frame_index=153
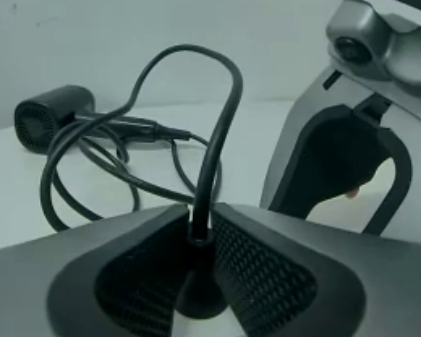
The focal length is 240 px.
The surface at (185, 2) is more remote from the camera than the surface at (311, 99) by twenty-five centimetres.
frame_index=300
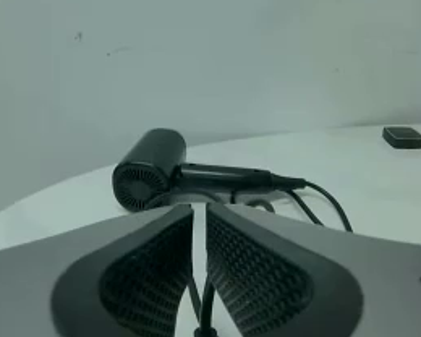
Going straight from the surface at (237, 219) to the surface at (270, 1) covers forty-two centimetres.
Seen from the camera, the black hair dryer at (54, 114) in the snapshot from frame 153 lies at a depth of twenty-six centimetres.
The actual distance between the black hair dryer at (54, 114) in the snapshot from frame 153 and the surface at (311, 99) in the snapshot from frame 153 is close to twenty-seven centimetres.
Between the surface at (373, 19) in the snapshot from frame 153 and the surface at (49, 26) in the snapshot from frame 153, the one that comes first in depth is the surface at (373, 19) in the snapshot from frame 153.
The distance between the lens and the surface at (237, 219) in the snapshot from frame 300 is ten centimetres.
